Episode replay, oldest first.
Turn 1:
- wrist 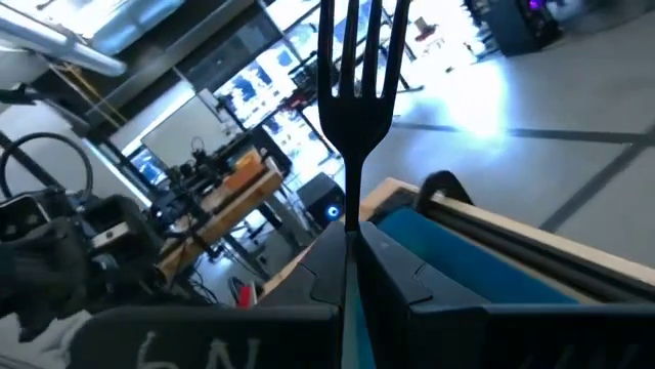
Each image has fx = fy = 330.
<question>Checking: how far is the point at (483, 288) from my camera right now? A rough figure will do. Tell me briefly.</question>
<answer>Somewhere near 0.3 meters.</answer>
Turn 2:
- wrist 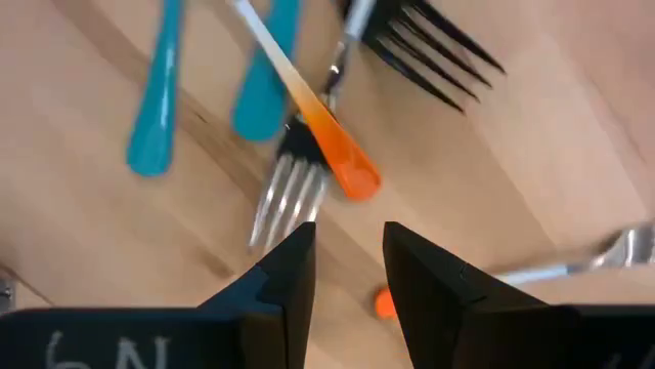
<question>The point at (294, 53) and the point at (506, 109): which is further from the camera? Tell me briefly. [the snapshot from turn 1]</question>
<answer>My answer is the point at (294, 53).</answer>
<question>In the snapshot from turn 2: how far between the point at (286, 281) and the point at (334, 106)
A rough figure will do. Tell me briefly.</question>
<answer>The distance is about 0.1 meters.</answer>
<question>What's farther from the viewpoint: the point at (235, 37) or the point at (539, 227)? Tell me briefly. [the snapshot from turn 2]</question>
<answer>The point at (539, 227) is more distant.</answer>
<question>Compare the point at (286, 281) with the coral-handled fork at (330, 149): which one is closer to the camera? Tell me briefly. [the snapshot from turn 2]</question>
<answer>The nearer one is the point at (286, 281).</answer>
